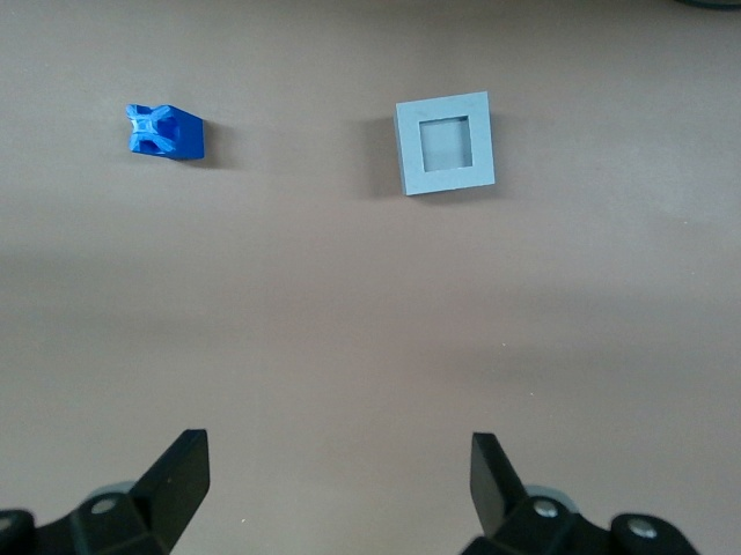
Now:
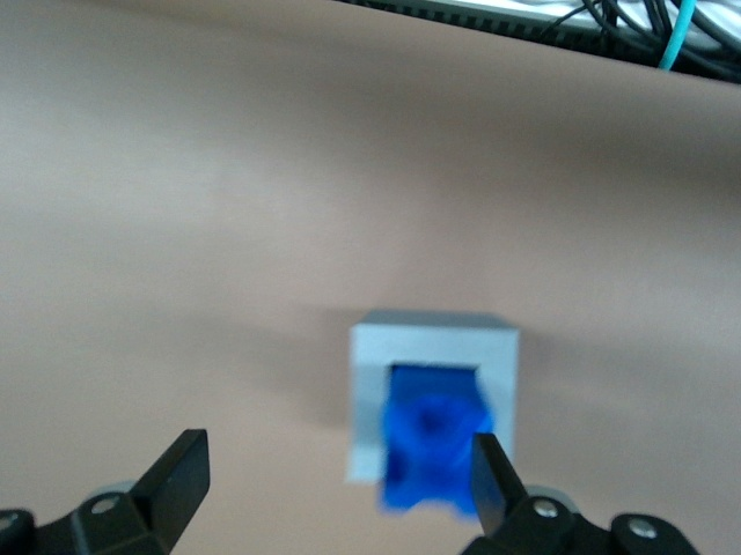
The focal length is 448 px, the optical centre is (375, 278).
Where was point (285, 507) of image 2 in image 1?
[354, 255]
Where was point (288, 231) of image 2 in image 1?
[330, 71]
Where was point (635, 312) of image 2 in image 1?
[552, 92]
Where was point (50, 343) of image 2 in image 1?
[176, 175]
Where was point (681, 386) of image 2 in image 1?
[583, 135]
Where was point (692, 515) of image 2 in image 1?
[596, 212]
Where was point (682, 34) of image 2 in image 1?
out of view
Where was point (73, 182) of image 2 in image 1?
[172, 57]
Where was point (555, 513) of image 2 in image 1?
on the gripper
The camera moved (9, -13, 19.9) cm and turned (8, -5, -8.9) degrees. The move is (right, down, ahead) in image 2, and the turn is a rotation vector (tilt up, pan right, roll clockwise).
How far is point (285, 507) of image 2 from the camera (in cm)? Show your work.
Same point in image 1: (354, 255)
Lens distortion: small
Without the rotation = (354, 255) rotated by (-8, 5, 8.9) degrees = (392, 318)
Disparity in y = 318 − 507 = -189 px
Pixels from centre = 318 − 278 = 40 px
Depth = (focal length × move down − pixels from centre × move ahead) / disparity = (448 × (-13) − 40 × 19.9) / (-189) = (-5824 − 796) / (-189) = -6620 / (-189) = 35.0 cm
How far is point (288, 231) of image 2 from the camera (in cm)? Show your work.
Same point in image 1: (330, 71)
Lens distortion: small
Without the rotation = (330, 71) rotated by (-8, 5, 8.9) degrees = (397, 142)
Disparity in x = 397 − 288 = 109 px
Pixels from centre = 397 − 375 = 22 px
Depth = (focal length × move right − pixels from centre × move ahead) / disparity = (448 × 9 − 22 × 19.9) / 109 = (4032 − 437.8) / 109 = 3594.2 / 109 = 33.0 cm
